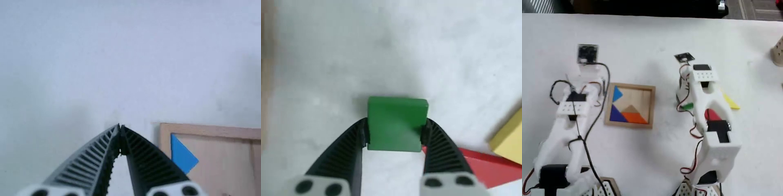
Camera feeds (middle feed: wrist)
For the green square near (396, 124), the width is 4 cm.
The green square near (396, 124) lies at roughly 12 cm from the camera.
